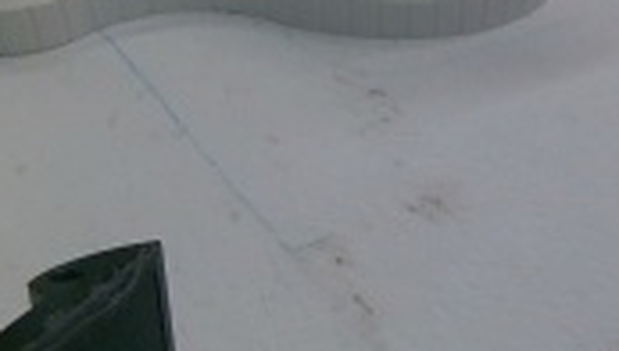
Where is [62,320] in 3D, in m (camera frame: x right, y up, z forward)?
(-0.022, -0.013, 0.076)

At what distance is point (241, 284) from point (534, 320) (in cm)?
7.4

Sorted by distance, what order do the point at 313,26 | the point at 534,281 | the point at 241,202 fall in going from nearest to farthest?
1. the point at 534,281
2. the point at 241,202
3. the point at 313,26

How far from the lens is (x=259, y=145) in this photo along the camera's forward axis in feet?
0.794

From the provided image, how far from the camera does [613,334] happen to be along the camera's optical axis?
0.605 ft

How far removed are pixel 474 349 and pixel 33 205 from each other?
12.2cm

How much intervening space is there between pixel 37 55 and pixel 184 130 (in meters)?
0.063

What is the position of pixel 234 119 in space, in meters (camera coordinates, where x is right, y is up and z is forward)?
(-0.022, 0.017, 0.251)

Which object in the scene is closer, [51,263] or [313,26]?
[51,263]

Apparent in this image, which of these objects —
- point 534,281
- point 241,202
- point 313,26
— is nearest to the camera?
point 534,281

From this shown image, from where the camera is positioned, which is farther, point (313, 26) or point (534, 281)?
point (313, 26)

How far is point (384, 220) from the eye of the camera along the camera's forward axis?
0.217 meters

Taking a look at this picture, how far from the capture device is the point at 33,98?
25.9cm

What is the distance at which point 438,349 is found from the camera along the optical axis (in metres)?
0.183

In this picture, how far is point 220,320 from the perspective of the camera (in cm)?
19.2

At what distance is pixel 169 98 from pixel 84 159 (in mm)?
35

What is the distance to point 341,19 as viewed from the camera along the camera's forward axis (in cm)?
28.5

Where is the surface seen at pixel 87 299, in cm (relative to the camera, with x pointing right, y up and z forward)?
(-2.1, -1.2, 8.2)

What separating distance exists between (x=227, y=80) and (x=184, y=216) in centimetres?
6.4

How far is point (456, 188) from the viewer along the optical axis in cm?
22.7

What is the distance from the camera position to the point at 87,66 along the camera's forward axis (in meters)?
0.272

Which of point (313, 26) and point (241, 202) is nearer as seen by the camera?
point (241, 202)

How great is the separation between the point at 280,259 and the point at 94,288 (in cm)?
12.4
